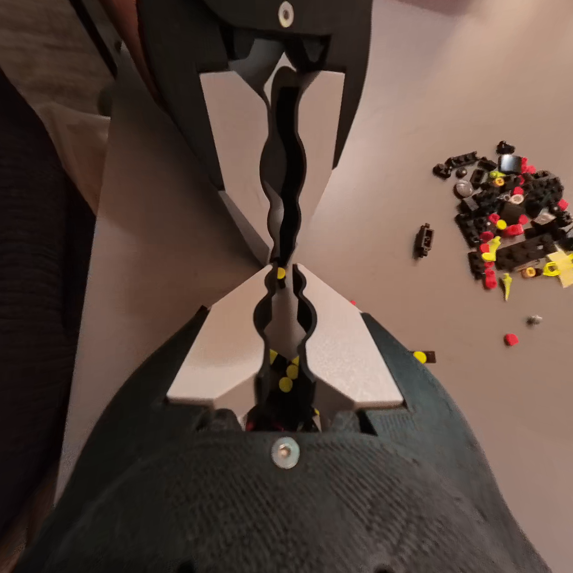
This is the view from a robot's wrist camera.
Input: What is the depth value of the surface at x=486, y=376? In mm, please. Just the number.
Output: 175
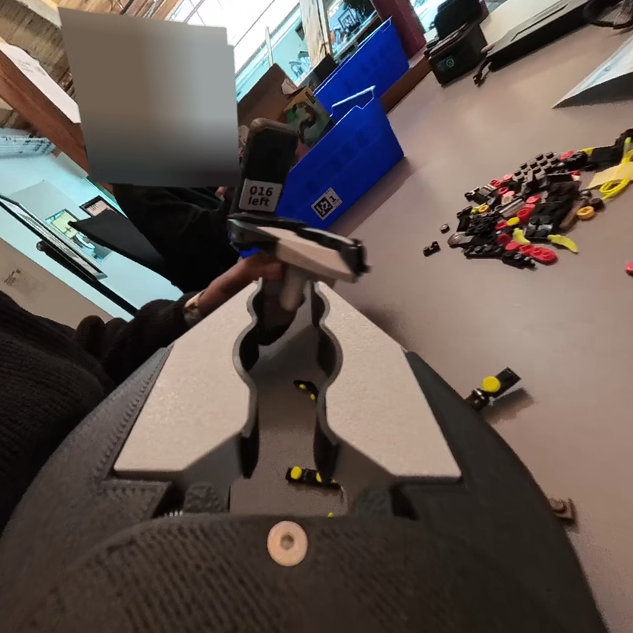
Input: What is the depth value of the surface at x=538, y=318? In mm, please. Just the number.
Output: 198
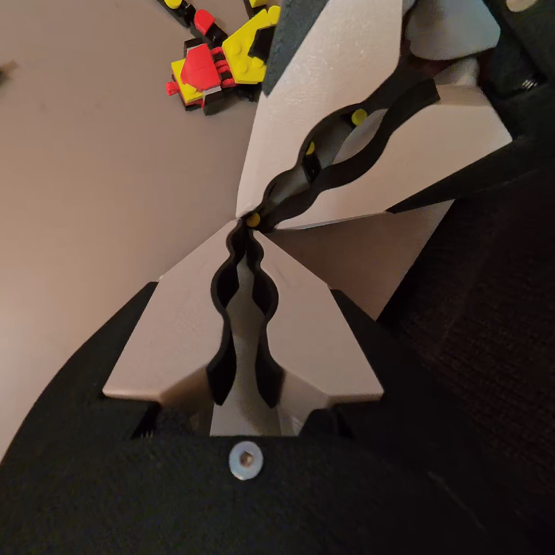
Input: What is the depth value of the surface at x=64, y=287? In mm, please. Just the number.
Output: 129
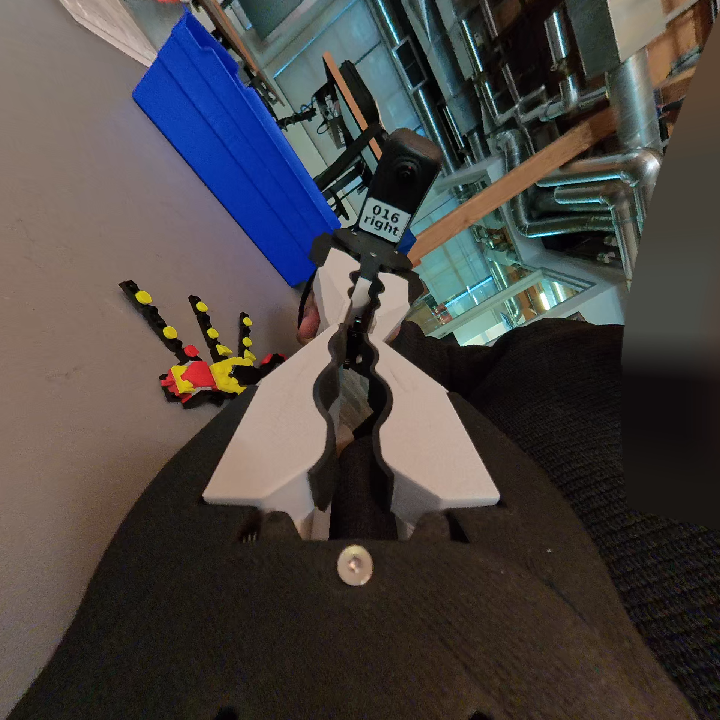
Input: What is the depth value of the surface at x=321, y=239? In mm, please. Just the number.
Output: 233
